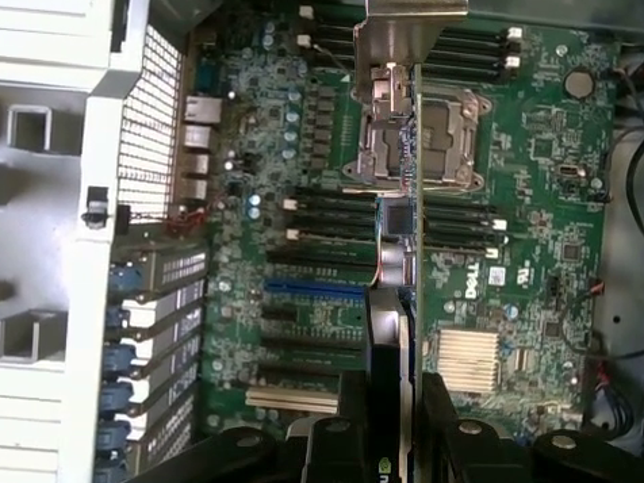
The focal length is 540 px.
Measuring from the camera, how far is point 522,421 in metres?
0.389

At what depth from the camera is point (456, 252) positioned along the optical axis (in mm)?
383

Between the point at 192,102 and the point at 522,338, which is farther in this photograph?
the point at 522,338

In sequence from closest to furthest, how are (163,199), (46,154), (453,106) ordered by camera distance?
(163,199) → (453,106) → (46,154)

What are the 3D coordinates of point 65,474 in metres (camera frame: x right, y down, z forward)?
(-0.117, 0.106, 0.253)

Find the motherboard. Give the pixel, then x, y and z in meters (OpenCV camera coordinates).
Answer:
(529, 165), at (0.151, -0.055, 0.378)

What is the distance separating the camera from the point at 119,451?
0.290 m

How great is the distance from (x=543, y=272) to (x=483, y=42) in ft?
0.565

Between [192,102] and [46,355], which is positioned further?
[46,355]

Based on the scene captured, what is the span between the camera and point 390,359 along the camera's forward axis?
14.4 cm

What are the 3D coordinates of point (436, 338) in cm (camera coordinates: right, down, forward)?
(8.4, 7.1, 38.7)

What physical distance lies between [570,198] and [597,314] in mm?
92

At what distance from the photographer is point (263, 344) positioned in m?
0.393

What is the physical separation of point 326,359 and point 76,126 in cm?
25.1

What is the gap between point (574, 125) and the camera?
1.231 ft

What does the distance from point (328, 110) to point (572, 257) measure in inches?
8.21

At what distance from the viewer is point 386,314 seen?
0.490ft

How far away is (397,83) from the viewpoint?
0.503 ft
